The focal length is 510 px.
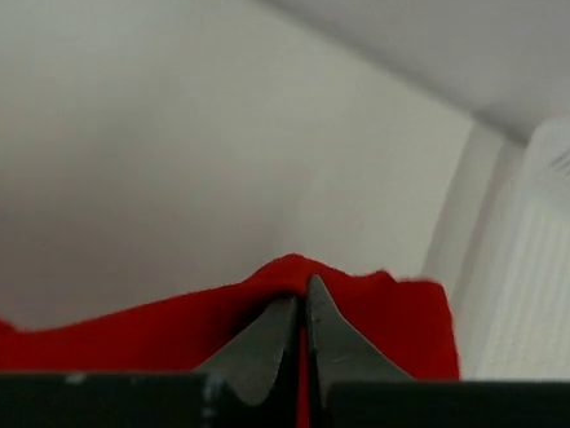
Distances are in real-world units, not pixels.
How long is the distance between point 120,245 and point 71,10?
239mm

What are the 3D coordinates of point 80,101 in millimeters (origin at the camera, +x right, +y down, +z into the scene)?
(-192, -106, 487)

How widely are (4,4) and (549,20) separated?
50.0 centimetres

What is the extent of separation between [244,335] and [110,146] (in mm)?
424

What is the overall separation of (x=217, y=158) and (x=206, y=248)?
90 mm

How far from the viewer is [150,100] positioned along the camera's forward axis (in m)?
0.499

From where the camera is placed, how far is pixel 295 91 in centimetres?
52.9

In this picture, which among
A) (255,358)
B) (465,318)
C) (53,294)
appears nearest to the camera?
(255,358)

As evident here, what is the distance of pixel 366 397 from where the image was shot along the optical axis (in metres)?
0.034

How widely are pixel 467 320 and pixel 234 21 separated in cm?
39.3

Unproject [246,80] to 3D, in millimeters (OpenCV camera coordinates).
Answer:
(-39, -136, 522)

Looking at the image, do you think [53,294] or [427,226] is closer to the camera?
[53,294]

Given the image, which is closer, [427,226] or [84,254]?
[84,254]

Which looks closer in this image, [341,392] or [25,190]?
[341,392]

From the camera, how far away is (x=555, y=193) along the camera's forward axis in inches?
21.42

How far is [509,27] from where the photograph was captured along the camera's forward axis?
44.3 centimetres

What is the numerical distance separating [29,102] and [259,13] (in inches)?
9.68

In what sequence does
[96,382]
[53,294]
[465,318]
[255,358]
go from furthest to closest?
[465,318], [53,294], [255,358], [96,382]

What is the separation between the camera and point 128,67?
0.503 m

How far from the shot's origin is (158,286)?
46.0 cm

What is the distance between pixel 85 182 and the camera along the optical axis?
1.542ft

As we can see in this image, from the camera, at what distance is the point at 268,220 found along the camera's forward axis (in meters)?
0.492

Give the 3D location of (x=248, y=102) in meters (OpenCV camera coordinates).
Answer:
(-0.036, -0.112, 0.517)
